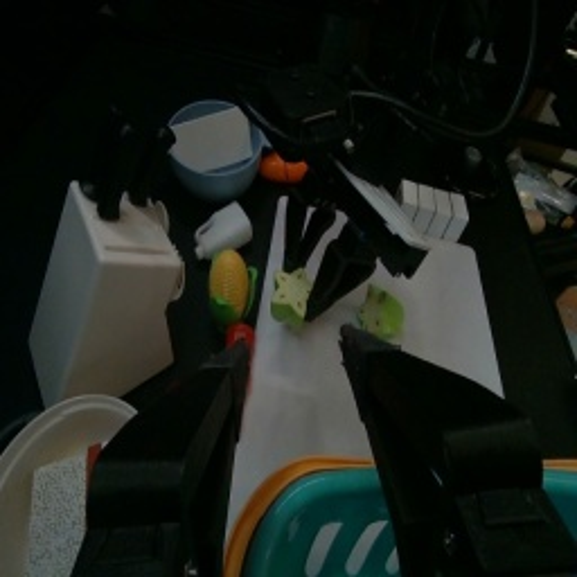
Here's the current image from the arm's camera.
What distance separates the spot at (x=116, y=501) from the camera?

approximately 6.9 centimeters

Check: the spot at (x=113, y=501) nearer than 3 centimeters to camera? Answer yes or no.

no

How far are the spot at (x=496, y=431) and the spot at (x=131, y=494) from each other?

approximately 7.5 centimeters

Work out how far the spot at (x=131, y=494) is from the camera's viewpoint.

approximately 6.9 centimeters

